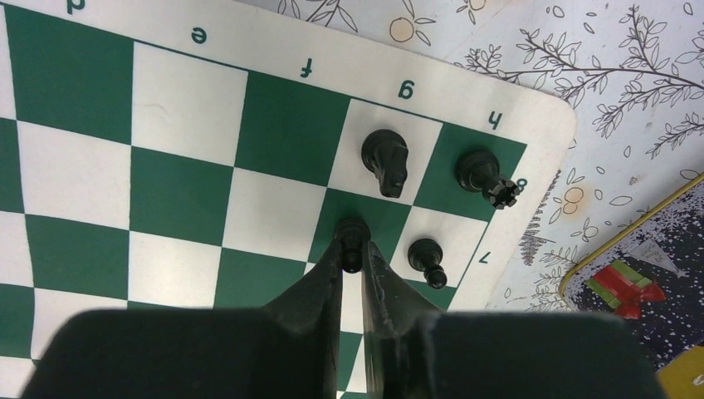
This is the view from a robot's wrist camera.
(1) what is distance of the small black pawn at (423,251) to the camera
[1] 390mm
[2] 157mm
[3] 247mm
Solution: [2] 157mm
(2) Give me the longest visible dimension of the small black pawn at (423,251).
[1] 40mm
[2] 21mm
Solution: [2] 21mm
(3) How far is the board at (192,110) from where the picture was taken?
[1] 128mm
[2] 74mm
[3] 221mm
Solution: [1] 128mm
(4) Estimate the small black pawn at (423,251)'s real width, not how big it looks in the image.
[1] 24mm
[2] 12mm
[3] 50mm
[4] 102mm
Solution: [2] 12mm
